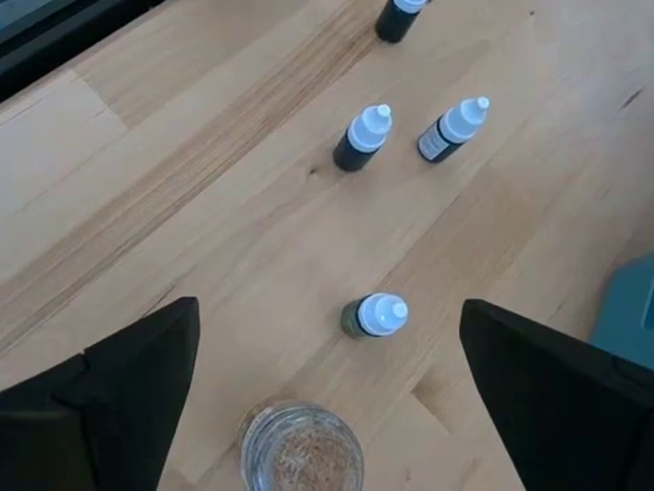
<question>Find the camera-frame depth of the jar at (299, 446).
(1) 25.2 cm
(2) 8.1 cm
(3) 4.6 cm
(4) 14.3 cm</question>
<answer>(4)</answer>
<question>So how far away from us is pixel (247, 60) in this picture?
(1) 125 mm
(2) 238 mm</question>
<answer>(2)</answer>
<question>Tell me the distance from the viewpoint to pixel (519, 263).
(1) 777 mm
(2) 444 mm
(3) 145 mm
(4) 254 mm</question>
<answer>(4)</answer>
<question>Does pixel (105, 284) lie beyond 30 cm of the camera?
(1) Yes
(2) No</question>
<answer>(2)</answer>
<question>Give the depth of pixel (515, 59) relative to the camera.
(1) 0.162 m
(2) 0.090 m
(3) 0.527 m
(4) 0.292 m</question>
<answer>(4)</answer>
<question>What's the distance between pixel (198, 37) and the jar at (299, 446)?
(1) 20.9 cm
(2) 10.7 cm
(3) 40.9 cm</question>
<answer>(1)</answer>
